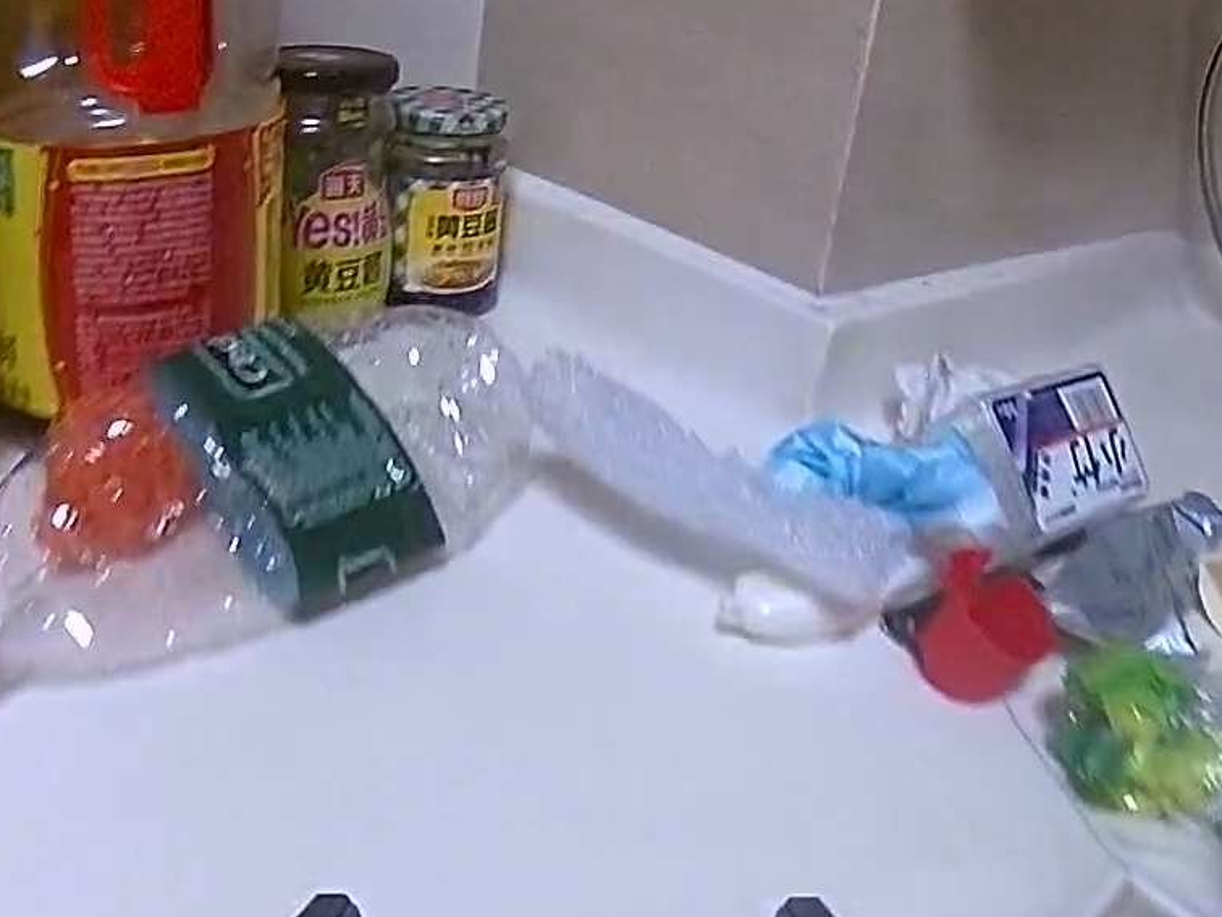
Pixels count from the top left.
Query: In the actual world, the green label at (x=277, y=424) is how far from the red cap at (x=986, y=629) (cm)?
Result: Measured point to point, the green label at (x=277, y=424) and the red cap at (x=986, y=629) are 22.2cm apart.
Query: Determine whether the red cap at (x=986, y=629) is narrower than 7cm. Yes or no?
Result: Yes.
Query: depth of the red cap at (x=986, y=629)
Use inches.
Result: The camera sees the red cap at (x=986, y=629) at a depth of 13.8in.
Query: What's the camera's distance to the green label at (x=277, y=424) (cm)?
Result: Measured from the camera, the green label at (x=277, y=424) is 35.2cm away.
